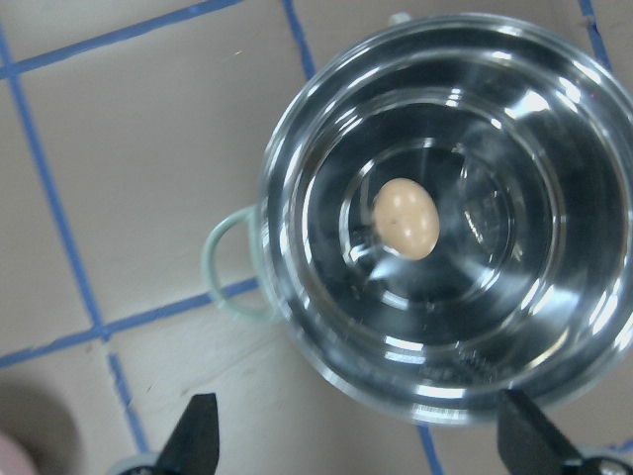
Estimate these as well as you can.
Question: How far away does the point at (419, 94) sit from the point where this was shot?
Answer: Roughly 31.4 centimeters

Question: How far away does the point at (407, 300) sit from the point where this was shot?
Answer: Roughly 35.6 centimeters

Question: How far away does the point at (118, 373) sit from the point where this was shot?
Answer: Roughly 39.6 centimeters

Question: How far away does the point at (459, 404) sit from the point where this was shot?
Answer: Roughly 27.4 centimeters

Question: How far away does the point at (61, 47) sit from the point where this was shot?
Answer: Roughly 38.8 centimeters

Question: How far away does the point at (201, 321) sit from the point where this was shot?
Answer: Roughly 39.4 centimeters

Question: How far from the camera would you say the point at (110, 391) is?
Answer: Roughly 39.6 centimeters

